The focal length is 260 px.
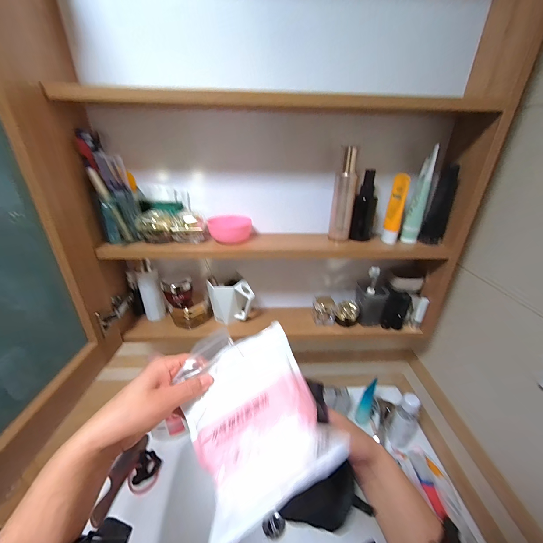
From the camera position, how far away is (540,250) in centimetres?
34.8

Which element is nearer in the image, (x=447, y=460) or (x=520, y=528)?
(x=520, y=528)

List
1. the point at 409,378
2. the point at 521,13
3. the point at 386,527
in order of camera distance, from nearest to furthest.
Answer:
1. the point at 386,527
2. the point at 521,13
3. the point at 409,378

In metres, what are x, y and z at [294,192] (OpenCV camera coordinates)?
(0.049, -0.168, 0.539)

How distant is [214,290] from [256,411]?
0.322 meters

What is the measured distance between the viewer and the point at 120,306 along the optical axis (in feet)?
1.768

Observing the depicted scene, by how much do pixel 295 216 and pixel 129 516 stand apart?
74.6cm

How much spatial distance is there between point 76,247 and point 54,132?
0.167 meters

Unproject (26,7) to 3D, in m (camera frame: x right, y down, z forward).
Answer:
(-0.318, -0.343, 0.331)

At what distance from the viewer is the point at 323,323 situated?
60.4 cm

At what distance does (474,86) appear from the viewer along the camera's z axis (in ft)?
1.440

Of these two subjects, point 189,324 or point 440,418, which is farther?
point 440,418

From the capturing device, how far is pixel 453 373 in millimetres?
596

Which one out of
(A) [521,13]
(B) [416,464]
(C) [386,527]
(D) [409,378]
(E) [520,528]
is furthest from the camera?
(D) [409,378]

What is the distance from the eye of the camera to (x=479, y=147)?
0.420m

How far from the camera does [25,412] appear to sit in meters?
0.347

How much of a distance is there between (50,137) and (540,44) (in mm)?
679

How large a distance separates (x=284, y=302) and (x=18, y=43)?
601 millimetres

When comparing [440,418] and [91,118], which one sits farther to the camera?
[440,418]

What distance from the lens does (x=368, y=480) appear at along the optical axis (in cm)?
32.4

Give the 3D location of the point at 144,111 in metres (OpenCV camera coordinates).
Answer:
(-0.239, -0.300, 0.479)

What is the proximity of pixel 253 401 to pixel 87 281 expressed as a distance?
0.374m

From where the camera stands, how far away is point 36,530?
0.204 m
